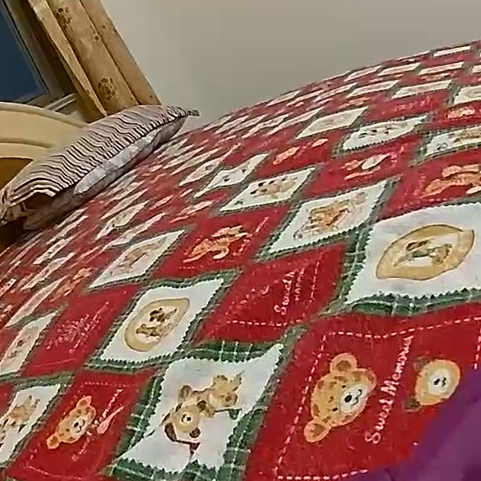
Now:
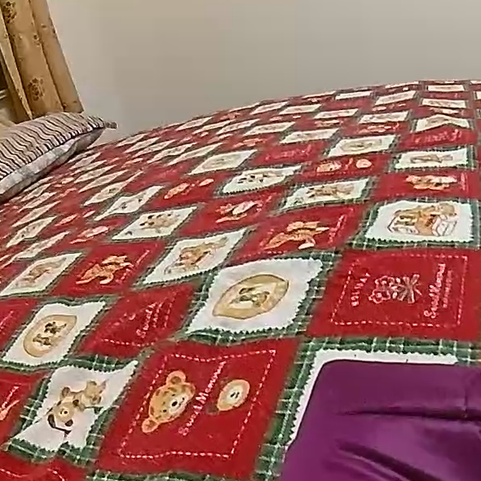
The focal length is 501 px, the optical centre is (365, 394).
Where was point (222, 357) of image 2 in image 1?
[405, 331]
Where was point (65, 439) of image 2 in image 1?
[193, 456]
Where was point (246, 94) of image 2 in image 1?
[332, 70]
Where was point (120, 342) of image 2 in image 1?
[253, 323]
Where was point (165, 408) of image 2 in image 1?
[335, 405]
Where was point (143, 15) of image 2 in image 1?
[208, 3]
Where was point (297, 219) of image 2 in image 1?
[451, 164]
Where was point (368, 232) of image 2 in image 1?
out of view
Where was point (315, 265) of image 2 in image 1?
out of view
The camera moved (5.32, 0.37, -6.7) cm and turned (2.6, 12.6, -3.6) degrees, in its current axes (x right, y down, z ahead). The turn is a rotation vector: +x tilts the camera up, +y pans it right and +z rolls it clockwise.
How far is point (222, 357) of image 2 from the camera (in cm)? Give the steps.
In image 1: (405, 331)
Lens distortion: too large to triangulate
Estimated depth ≈ 26.9 cm
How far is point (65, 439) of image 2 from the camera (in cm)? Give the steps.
In image 1: (193, 456)
Lens distortion: too large to triangulate
Estimated depth ≈ 24.2 cm
